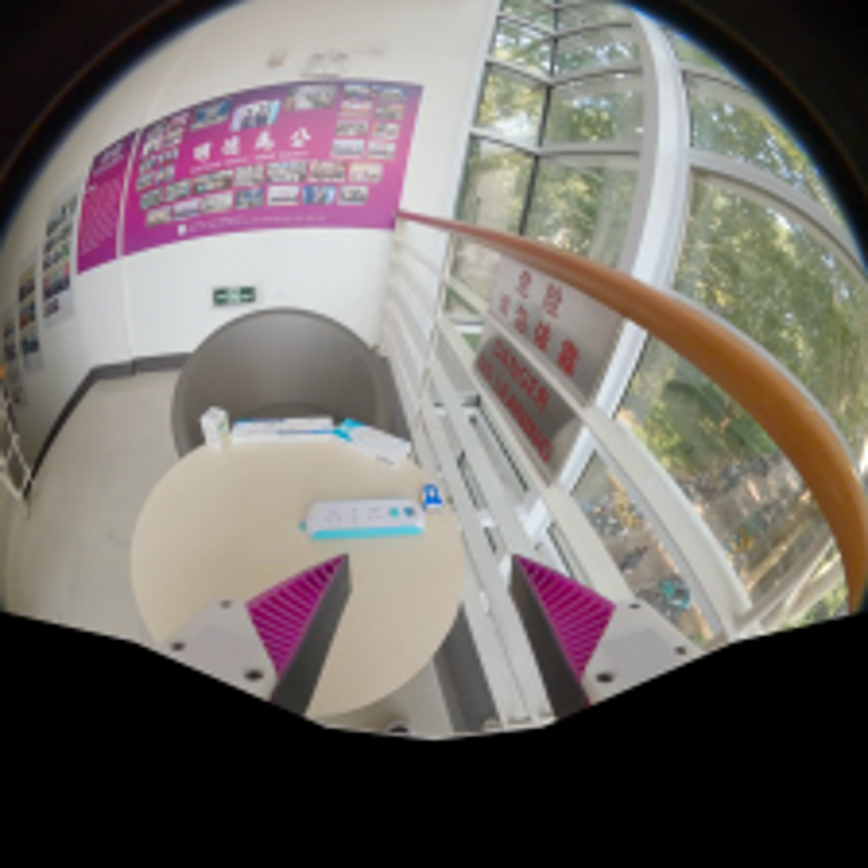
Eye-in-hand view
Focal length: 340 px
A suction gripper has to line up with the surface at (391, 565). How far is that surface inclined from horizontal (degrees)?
approx. 0 deg

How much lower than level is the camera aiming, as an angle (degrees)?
approx. 38 deg

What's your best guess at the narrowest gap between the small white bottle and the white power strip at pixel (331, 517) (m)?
approx. 0.273 m

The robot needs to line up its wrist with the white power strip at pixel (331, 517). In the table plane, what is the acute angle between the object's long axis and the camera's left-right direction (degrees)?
approx. 11 deg

